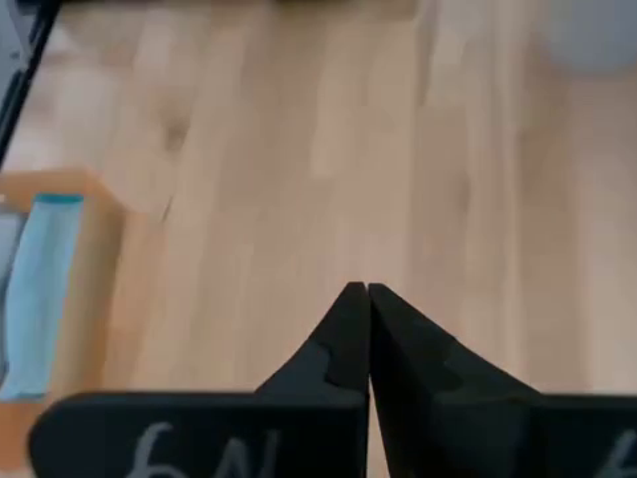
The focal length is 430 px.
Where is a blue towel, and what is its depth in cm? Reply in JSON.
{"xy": [39, 284], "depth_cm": 40.2}
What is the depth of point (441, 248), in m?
0.388
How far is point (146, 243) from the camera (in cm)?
43.5
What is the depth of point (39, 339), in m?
0.385
